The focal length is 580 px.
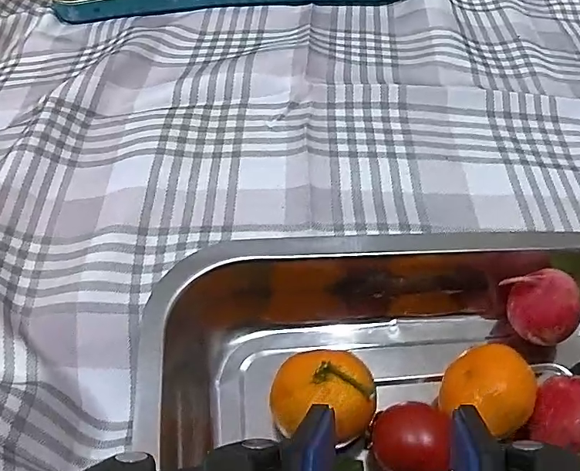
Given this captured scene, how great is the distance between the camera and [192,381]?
23.5 cm

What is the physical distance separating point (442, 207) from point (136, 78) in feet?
0.707

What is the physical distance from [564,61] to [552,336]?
24.3 centimetres

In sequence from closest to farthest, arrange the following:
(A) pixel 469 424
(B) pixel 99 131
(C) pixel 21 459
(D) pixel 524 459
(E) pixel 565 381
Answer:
(D) pixel 524 459
(A) pixel 469 424
(C) pixel 21 459
(E) pixel 565 381
(B) pixel 99 131

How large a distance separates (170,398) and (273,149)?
0.497 feet

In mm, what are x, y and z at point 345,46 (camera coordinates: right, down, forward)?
(35, -131, 384)

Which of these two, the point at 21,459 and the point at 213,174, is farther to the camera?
the point at 213,174

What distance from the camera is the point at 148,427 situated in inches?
8.00

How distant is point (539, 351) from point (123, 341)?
0.631 ft

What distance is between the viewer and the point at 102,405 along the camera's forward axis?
23.0 centimetres

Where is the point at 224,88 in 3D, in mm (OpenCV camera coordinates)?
(-42, -91, 347)

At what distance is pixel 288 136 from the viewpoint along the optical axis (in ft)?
1.056

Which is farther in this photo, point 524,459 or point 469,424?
point 469,424

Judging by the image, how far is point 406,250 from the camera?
25.4cm

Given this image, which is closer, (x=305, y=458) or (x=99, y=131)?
(x=305, y=458)

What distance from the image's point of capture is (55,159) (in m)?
0.309

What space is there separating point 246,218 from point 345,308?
6.6 cm

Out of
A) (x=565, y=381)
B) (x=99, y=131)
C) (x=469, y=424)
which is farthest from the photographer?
(x=99, y=131)

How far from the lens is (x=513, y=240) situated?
0.257 m

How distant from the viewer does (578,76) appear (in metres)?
0.367

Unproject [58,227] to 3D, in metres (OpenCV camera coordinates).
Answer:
(-0.122, -0.006, 0.284)

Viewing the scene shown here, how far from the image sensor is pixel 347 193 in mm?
294

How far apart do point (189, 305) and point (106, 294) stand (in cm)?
4.3
